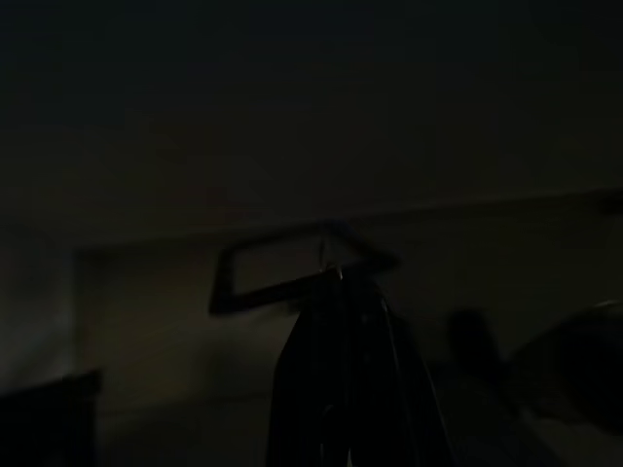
The depth of the spot at [397, 367] is 2.8 inches.
The depth of the spot at [595, 219] is 31.5 inches.
The spot at [397, 367] lies at a distance from the spot at [595, 219] of about 36.8 inches.
